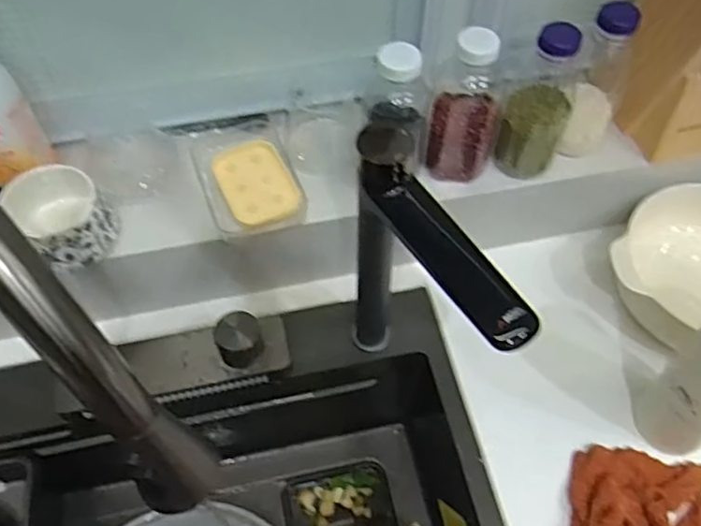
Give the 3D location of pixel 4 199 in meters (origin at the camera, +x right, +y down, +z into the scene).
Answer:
(-0.335, -0.061, 0.619)

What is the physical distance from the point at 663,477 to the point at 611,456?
0.058 meters

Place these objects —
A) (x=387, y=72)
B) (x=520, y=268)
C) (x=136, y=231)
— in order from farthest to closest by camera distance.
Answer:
(x=520, y=268), (x=136, y=231), (x=387, y=72)

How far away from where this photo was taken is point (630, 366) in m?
0.683

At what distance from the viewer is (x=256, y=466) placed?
2.791 ft

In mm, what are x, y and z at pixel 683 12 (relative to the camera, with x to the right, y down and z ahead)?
(321, -241, 605)

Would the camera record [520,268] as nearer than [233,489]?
Yes

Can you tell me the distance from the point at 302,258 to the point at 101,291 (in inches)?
9.46

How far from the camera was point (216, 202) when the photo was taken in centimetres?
65.8

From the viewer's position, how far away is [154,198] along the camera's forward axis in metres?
0.663

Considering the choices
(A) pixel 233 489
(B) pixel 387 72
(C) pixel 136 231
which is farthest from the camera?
(A) pixel 233 489

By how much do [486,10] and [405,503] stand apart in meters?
0.604

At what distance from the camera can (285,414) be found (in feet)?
2.851

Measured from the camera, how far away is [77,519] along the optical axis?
0.818 meters

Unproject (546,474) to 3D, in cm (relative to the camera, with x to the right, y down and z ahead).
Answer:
(22.7, 24.6, 72.2)

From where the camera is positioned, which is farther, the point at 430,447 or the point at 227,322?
the point at 430,447

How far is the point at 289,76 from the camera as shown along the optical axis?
0.678 meters

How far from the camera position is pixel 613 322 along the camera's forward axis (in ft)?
2.341

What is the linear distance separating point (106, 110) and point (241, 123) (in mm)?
144

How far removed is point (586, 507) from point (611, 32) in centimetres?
45.2

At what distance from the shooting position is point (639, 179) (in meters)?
0.741

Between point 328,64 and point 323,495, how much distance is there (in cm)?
54.3

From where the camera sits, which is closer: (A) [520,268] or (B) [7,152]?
(B) [7,152]
